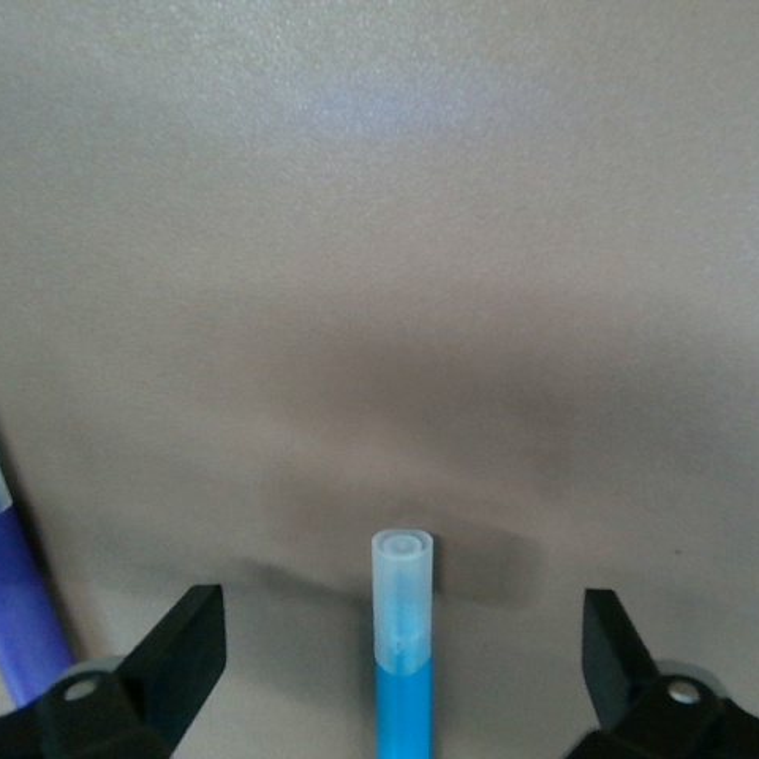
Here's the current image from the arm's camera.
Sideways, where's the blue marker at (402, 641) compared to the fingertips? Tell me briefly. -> My estimate is 0.2 cm to the left.
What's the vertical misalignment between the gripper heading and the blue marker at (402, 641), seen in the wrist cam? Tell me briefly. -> It's 0.8 cm down.
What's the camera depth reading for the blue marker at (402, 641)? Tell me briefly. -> 16.0 cm, roughly.
